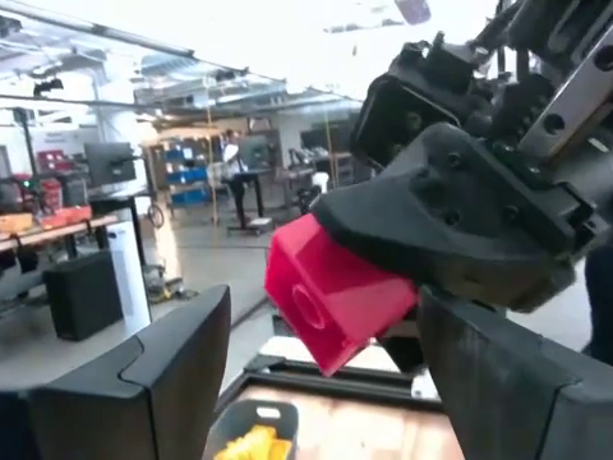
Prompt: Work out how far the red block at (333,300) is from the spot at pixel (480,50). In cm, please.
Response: 13.3 centimetres

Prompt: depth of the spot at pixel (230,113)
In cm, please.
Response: 532.9 centimetres

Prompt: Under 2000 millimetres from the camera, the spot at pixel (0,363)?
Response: no

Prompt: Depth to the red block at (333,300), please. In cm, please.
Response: 10.9 centimetres

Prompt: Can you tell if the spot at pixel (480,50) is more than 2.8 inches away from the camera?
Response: yes

